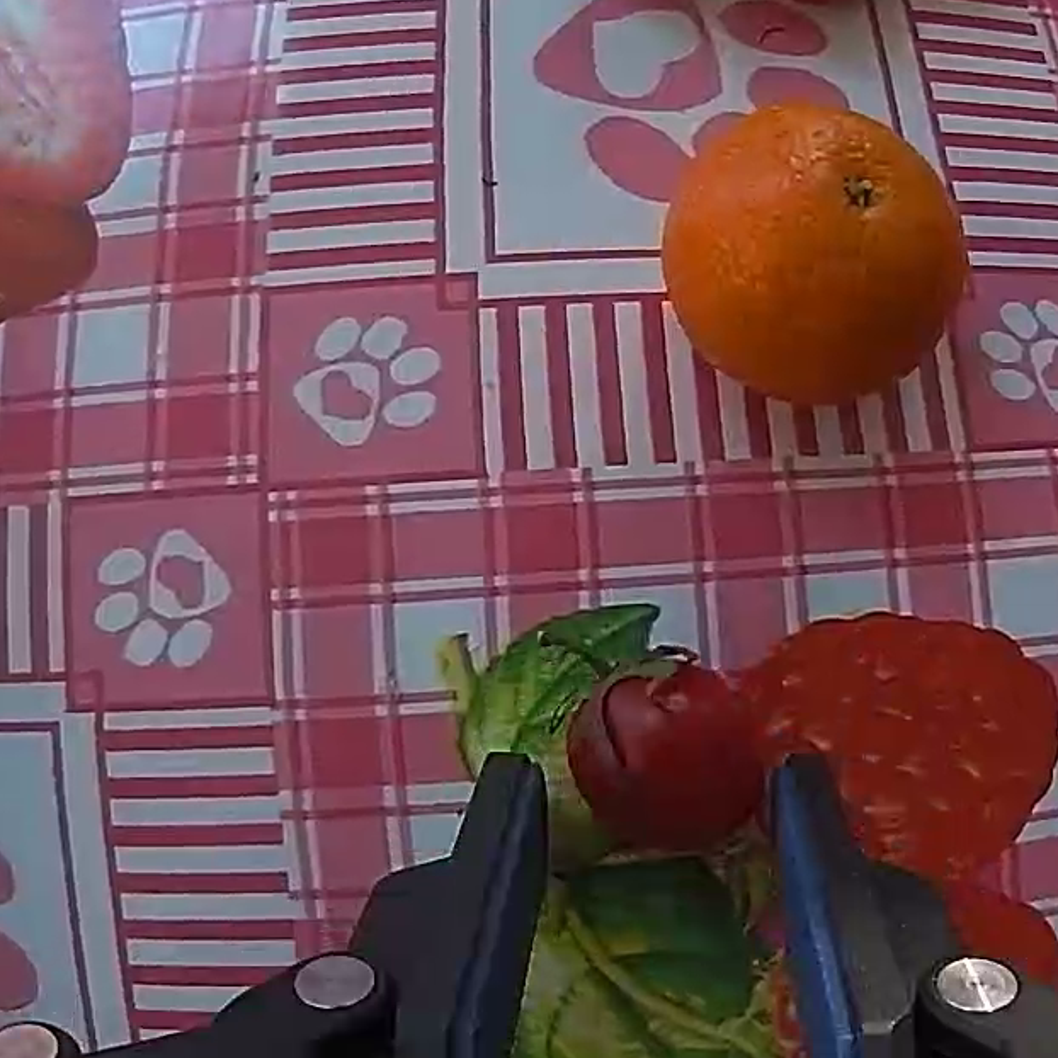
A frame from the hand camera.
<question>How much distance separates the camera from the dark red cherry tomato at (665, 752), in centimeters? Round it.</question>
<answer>12 cm</answer>
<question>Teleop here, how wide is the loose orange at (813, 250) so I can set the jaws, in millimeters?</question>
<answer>37 mm</answer>
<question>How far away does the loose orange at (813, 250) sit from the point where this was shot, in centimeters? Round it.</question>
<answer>12 cm</answer>
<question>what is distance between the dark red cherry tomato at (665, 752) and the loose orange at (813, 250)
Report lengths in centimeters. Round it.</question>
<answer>6 cm</answer>
